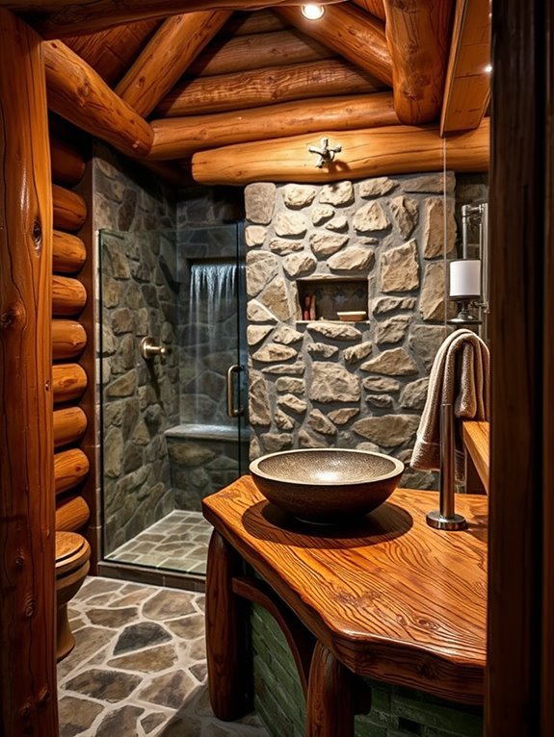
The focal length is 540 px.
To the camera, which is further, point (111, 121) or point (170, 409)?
point (170, 409)

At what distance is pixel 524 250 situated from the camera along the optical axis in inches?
26.3

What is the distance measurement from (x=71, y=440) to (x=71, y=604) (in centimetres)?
88

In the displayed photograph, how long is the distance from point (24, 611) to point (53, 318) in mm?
1854

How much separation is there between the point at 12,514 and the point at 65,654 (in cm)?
126

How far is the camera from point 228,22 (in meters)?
3.26

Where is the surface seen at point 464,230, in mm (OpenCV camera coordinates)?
(844, -621, 2410)

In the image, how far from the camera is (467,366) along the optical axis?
59.5 inches

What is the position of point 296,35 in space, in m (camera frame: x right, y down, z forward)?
(0.11, -1.97, 3.17)

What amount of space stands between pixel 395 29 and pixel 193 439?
268cm

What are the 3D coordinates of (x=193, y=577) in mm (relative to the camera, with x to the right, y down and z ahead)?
(-475, 1188, 3041)

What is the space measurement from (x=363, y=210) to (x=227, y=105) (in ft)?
3.54

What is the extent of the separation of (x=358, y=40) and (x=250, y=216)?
1103 millimetres

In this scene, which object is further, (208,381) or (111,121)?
(208,381)

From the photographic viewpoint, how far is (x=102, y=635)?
2.54 m

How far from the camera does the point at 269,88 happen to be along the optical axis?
3.20 m

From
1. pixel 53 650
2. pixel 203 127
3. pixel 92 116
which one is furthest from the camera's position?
pixel 203 127

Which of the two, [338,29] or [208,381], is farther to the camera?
[208,381]

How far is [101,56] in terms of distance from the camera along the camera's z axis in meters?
2.88

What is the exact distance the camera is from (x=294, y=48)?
318cm

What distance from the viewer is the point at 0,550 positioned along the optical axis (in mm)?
1449

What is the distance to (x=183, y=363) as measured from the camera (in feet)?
12.7

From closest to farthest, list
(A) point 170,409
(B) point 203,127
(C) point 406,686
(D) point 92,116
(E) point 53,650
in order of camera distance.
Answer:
(C) point 406,686, (E) point 53,650, (D) point 92,116, (B) point 203,127, (A) point 170,409
